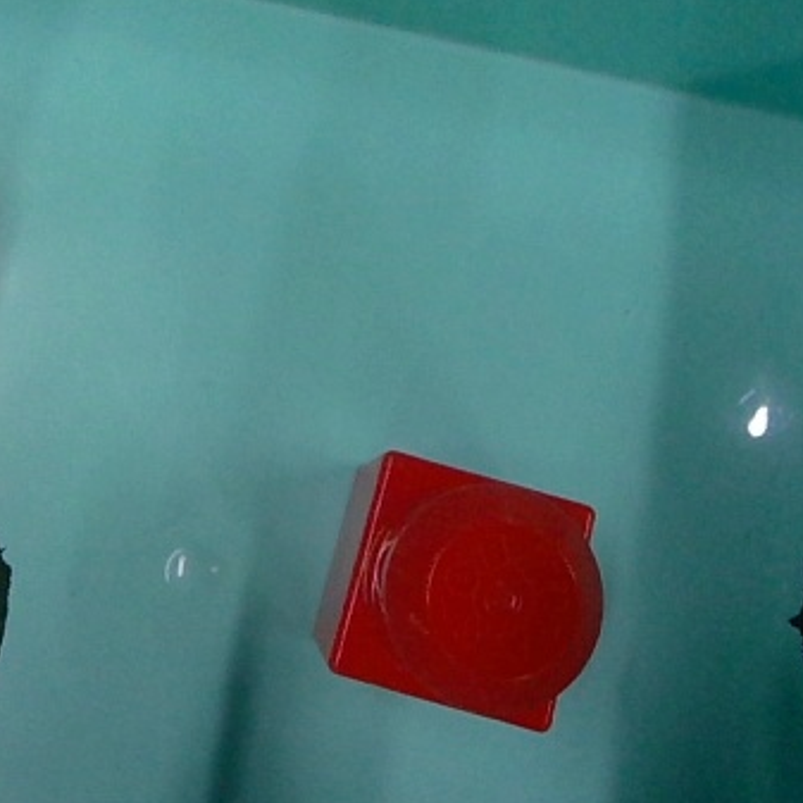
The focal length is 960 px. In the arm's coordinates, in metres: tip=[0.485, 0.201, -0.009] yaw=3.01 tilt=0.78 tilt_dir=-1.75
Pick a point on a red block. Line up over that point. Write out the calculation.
Red block: pixel (470, 589)
Going straight down, the gripper lands at: (370, 535)
Gap right in the picture ≈ 0.010 m
Gap up in the picture ≈ -0.006 m
Picture right, in the arm's axes = (cos(yaw), sin(yaw)) = (cos(3.01), sin(3.01)) = (-0.991, 0.131)
Picture up, in the arm's axes = (-sin(yaw), cos(yaw)) = (-0.131, -0.991)
Move = gap right × picture right + gap up × picture up = 0.010 × (-0.991, 0.131) + (-0.006) × (-0.131, -0.991) = (-0.009, 0.007) m
Target = tip + move = (0.485, 0.201) + (-0.009, 0.007) = (0.476, 0.208) m
Distance to move = √((-0.009)² + 0.007²) = 0.011 m
Lined up to begin with (within 0.02 m)? 0.011 < 0.02, so yes
